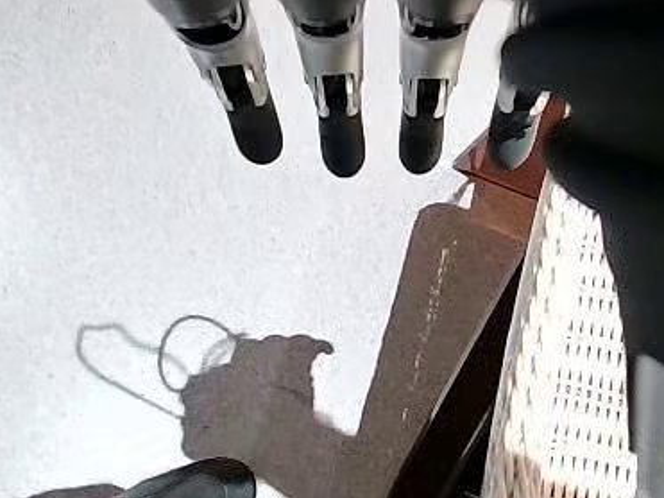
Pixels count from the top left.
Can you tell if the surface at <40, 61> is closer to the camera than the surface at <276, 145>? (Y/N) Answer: N
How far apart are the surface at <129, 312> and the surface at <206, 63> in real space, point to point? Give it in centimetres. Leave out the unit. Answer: 44.6
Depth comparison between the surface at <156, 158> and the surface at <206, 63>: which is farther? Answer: surface at <156, 158>
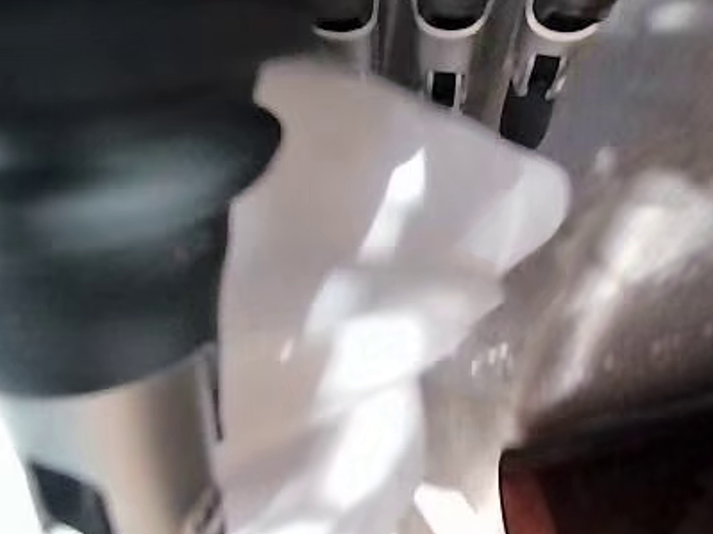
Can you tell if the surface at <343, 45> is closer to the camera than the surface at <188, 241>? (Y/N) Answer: N
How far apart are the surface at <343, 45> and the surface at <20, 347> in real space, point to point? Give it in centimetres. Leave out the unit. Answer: 9.9
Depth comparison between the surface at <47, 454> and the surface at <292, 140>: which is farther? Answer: surface at <292, 140>
